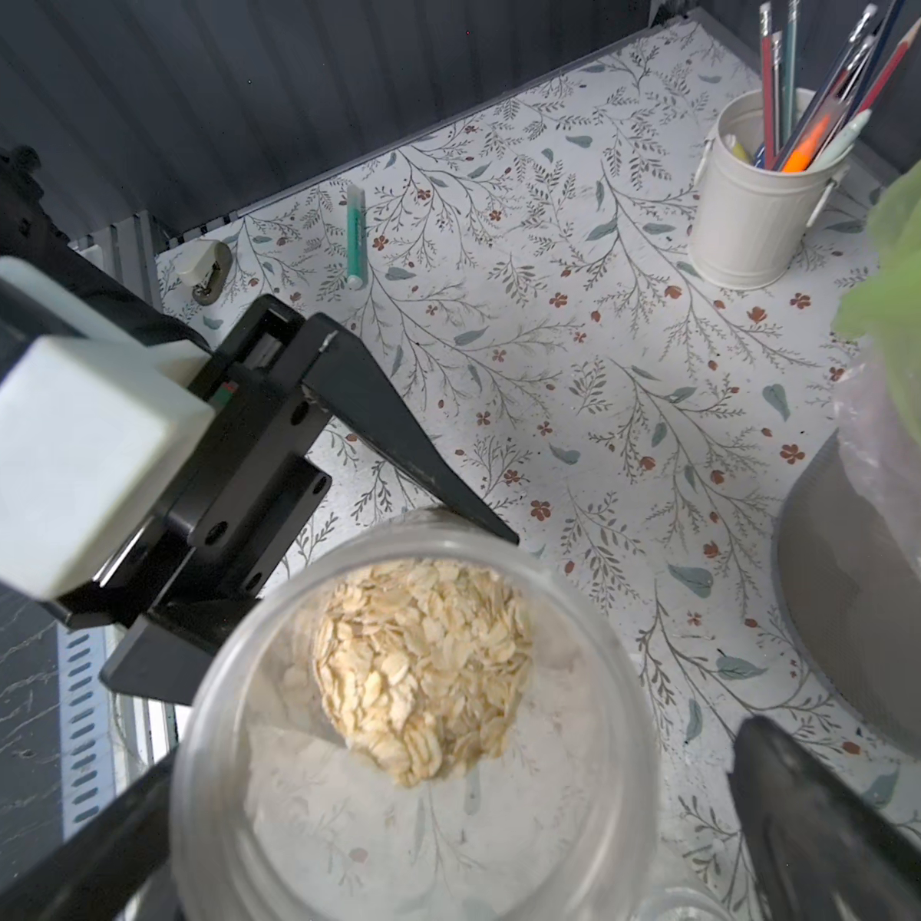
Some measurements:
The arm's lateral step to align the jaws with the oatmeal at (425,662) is 1.8 centimeters to the left.
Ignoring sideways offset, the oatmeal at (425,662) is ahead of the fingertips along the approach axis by 2.9 centimeters.
